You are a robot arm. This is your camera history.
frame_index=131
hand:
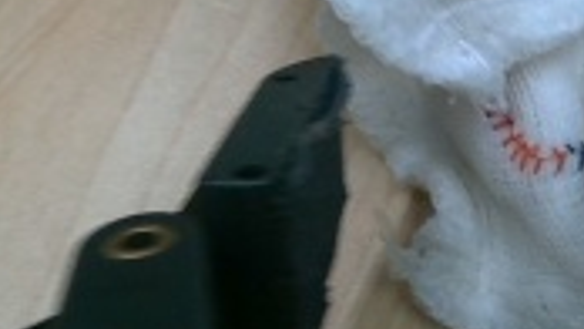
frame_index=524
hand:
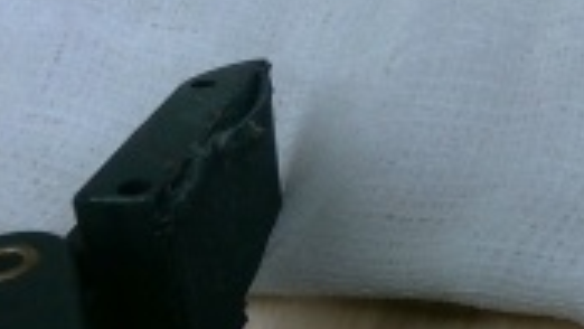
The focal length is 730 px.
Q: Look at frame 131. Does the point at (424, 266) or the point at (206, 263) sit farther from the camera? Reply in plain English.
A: Between the point at (424, 266) and the point at (206, 263), the object deeper in the scene is the point at (424, 266).
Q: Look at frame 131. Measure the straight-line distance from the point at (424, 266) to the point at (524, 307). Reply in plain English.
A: The Euclidean distance from the point at (424, 266) to the point at (524, 307) measures 0.7 inches.
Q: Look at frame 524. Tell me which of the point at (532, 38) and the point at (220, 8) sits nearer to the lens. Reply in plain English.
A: Of the point at (532, 38) and the point at (220, 8), the one in front from the camera's view is the point at (532, 38).
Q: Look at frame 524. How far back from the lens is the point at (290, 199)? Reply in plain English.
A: Relative to the camera, the point at (290, 199) sits at a depth of 4.3 inches.
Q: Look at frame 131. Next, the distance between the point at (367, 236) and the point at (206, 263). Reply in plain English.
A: The distance separating the point at (367, 236) and the point at (206, 263) is roughly 1.9 inches.
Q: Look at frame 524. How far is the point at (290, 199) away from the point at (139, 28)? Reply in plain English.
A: The estimated distance from the point at (139, 28) to the point at (290, 199) is 1.8 inches.
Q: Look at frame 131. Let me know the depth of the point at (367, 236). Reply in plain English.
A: Seen from the camera, the point at (367, 236) lies at a depth of 4.9 inches.
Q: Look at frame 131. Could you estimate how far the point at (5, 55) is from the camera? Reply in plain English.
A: The depth of the point at (5, 55) is 5.9 inches.
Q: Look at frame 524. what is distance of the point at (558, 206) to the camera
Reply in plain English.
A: The camera's distance to the point at (558, 206) comes out to 3.9 inches.
